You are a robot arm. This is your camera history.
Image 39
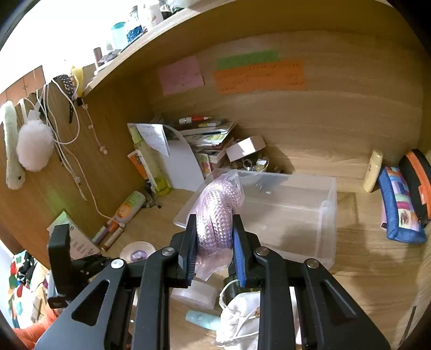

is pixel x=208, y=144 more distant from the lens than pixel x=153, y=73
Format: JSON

{"result": false}

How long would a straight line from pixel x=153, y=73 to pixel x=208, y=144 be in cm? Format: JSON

{"result_cm": 30.6}

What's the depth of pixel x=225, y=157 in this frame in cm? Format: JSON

{"result_cm": 39.7}

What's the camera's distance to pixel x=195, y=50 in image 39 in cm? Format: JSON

{"result_cm": 30.3}

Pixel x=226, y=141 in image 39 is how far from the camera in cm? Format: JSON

{"result_cm": 39.3}

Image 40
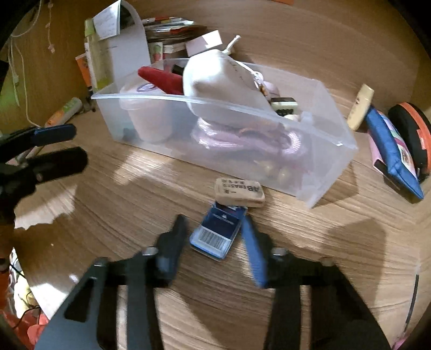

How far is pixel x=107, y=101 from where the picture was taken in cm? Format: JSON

{"result_cm": 13.6}

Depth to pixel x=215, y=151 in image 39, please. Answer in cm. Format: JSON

{"result_cm": 38.5}

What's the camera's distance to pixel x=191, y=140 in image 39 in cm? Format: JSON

{"result_cm": 37.0}

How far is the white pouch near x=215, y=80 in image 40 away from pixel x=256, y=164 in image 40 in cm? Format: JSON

{"result_cm": 7.3}

